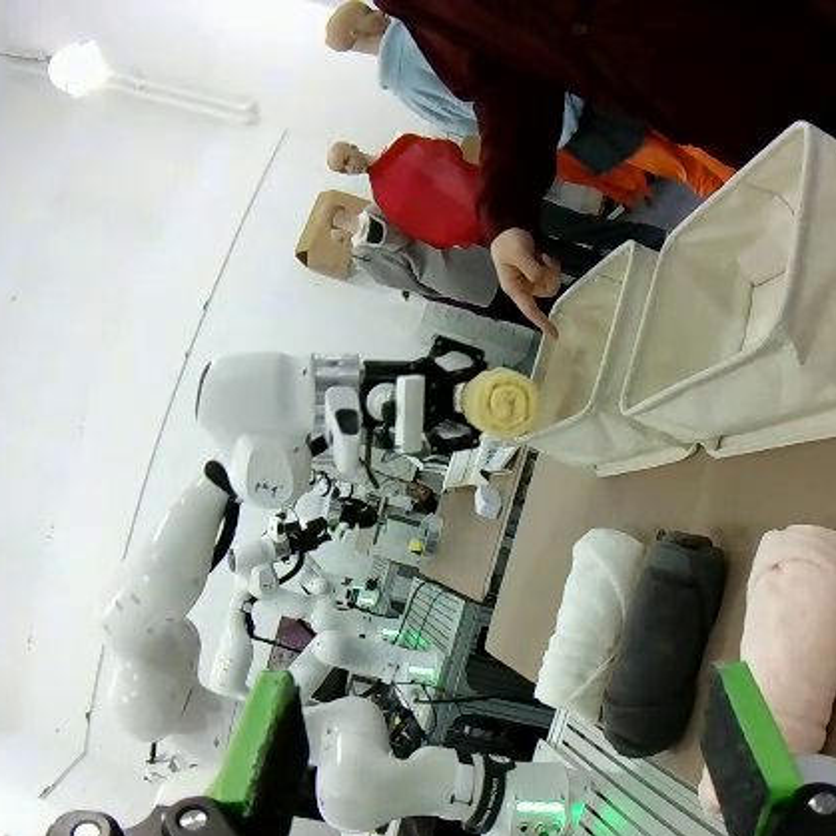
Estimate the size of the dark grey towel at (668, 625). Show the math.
Real span ≈ 20.8 cm
Edges: (633, 755), (693, 535)
Span in pixels = √((693 − 633)² + (755 − 535)²) = 228 px
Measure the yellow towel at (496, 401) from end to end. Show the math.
Real span ≈ 8.3 cm
Edges: (464, 396), (535, 408)
Span in pixels = √((535 − 464)² + (408 − 396)²) = 72 px
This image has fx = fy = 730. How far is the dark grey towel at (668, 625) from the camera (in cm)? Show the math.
Distance from the camera = focal length × real span / span in pixels = 730 × 20.8 / 228 = 66.6 cm
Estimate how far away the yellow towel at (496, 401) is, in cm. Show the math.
Distance from the camera = focal length × real span / span in pixels = 730 × 8.3 / 72 = 84.2 cm
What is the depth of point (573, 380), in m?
1.006
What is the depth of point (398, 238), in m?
3.415
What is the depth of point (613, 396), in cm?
75.1
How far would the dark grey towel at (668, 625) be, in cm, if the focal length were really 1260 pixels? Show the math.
Distance from the camera = focal length × real span / span in pixels = 1260 × 20.8 / 228 = 114.9 cm
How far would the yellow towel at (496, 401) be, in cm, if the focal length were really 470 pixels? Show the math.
Distance from the camera = focal length × real span / span in pixels = 470 × 8.3 / 72 = 54.2 cm
